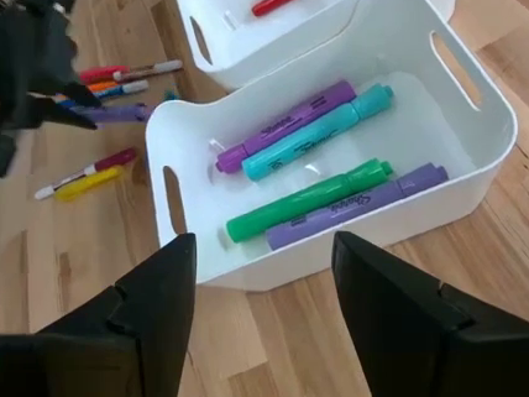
- Which way could the yellow marker located at x=68, y=192 slide in the image and risk hitting the purple marker located at x=340, y=93, right or left?
= right
- Going sideways from the right border of the picture to the yellow marker located at x=68, y=192, would the path cross the purple marker located at x=340, y=93's horizontal position?
= yes
